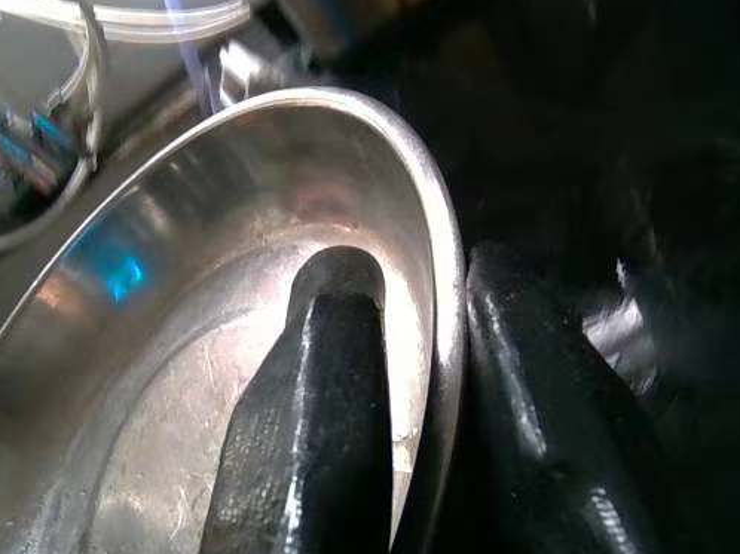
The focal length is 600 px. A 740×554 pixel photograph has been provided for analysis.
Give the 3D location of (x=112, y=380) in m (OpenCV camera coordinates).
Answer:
(-0.089, 0.036, 0.201)

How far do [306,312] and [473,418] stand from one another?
0.077 feet

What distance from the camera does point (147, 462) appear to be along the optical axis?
179mm

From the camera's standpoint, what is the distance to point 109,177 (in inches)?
18.47

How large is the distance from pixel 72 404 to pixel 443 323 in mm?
169

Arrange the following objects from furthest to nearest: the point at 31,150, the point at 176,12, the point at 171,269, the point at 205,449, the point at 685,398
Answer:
the point at 176,12 → the point at 31,150 → the point at 171,269 → the point at 205,449 → the point at 685,398

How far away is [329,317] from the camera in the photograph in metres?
0.071

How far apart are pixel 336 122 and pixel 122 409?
125 millimetres

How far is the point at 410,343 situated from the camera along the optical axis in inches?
4.94

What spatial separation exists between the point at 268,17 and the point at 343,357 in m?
0.354

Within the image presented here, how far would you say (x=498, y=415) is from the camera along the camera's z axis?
0.215 feet

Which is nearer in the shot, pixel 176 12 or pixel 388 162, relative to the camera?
pixel 388 162

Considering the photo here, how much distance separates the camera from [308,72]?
31.7 cm

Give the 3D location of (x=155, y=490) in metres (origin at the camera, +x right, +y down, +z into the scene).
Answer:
(-0.063, 0.063, 0.173)

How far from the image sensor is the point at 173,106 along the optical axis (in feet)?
1.467

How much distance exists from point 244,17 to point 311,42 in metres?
0.136

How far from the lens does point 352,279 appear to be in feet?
0.260

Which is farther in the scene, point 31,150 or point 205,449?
point 31,150

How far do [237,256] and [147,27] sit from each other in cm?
29.1

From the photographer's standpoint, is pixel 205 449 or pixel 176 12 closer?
pixel 205 449

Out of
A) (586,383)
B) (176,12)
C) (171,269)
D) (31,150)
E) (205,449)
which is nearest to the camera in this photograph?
(586,383)

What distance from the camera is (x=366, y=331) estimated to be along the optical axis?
71 mm

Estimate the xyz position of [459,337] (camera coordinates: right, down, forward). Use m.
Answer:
(0.011, 0.008, 0.078)
